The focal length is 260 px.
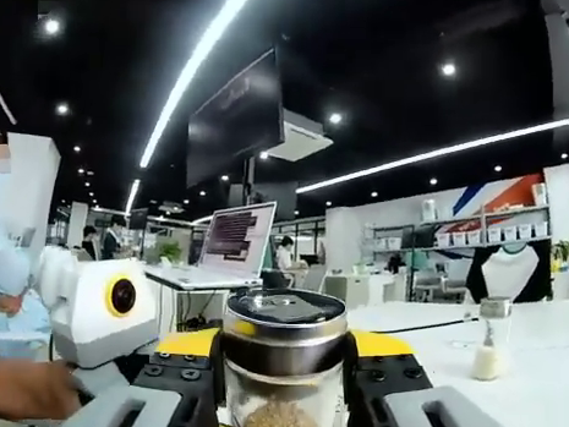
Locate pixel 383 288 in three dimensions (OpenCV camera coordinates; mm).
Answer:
(1459, 1096, 3499)

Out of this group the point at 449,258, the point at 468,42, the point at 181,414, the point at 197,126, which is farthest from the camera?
the point at 449,258

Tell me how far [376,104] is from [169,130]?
326.2 cm

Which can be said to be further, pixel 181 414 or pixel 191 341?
pixel 191 341

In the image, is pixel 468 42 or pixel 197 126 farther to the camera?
pixel 468 42

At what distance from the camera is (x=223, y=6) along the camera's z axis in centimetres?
133.0

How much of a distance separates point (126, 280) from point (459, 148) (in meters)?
4.059

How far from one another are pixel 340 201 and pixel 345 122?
2.522 meters

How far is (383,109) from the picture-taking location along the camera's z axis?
319.3 centimetres

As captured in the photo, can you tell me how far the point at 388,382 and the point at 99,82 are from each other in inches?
156.78

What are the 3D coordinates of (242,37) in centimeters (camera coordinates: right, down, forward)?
(-42.8, -182.7, 220.2)

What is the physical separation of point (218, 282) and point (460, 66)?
3.176 meters

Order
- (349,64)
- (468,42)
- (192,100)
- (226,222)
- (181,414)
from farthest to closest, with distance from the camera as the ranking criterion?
1. (192,100)
2. (349,64)
3. (468,42)
4. (226,222)
5. (181,414)

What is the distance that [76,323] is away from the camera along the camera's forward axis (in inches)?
3.91

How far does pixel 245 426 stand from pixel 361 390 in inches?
2.38

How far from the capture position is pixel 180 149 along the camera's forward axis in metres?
4.490

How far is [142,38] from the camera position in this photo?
198.9cm

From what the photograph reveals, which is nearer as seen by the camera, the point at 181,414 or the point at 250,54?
the point at 181,414

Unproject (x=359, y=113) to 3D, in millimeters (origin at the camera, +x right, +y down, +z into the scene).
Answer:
(1055, -1421, 3358)

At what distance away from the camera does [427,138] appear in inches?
144.05

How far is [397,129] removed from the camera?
11.787 feet

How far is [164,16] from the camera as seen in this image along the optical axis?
176.7cm

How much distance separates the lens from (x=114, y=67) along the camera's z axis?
2325 mm
